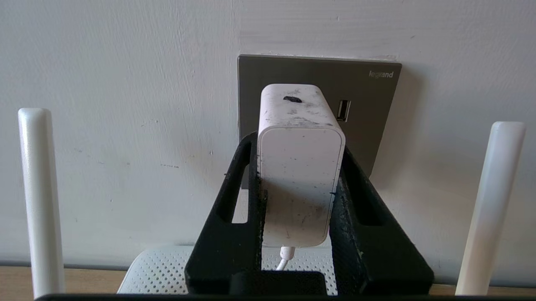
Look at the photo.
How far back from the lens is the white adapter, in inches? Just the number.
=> 3.7
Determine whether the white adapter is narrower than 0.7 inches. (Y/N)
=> N.
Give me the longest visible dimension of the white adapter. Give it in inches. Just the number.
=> 2.9
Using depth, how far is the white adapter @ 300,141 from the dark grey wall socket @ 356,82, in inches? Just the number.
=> 3.6
